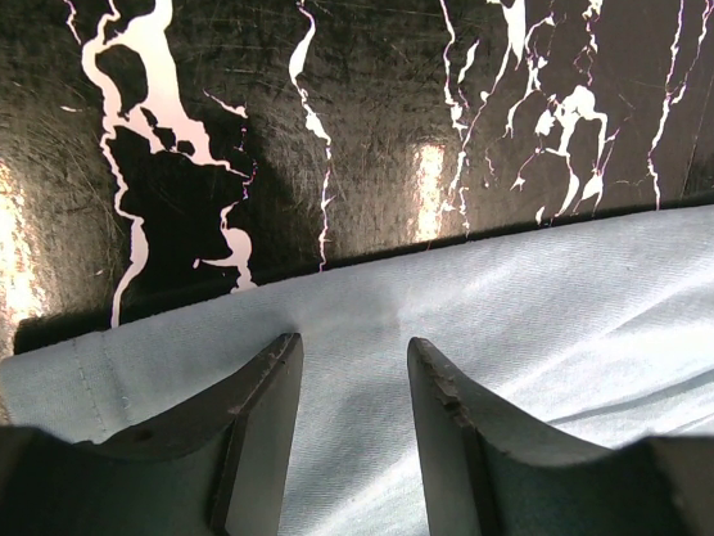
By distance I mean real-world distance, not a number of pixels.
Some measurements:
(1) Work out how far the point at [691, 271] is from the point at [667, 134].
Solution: About 5.9 cm.
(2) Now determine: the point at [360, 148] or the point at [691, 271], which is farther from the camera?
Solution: The point at [691, 271].
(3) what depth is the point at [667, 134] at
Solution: About 18.6 cm.
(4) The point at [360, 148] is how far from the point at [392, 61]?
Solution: About 2.5 cm.
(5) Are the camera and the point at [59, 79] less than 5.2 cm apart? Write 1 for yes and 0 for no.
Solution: 0
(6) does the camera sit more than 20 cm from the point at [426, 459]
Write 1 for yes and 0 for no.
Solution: 0
